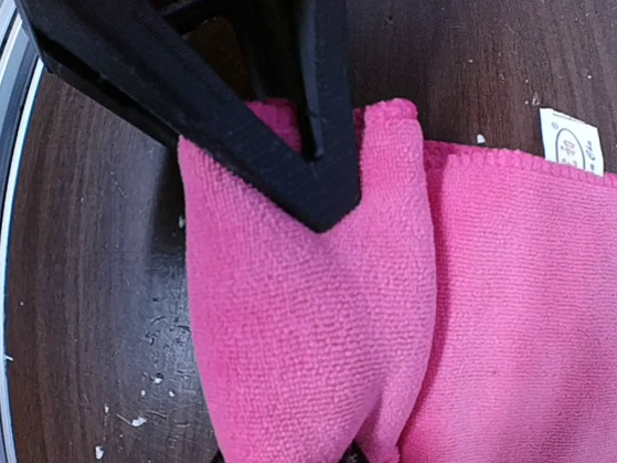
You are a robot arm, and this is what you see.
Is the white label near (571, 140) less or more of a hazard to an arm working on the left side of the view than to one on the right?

less

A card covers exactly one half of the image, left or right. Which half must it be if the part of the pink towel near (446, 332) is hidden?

right

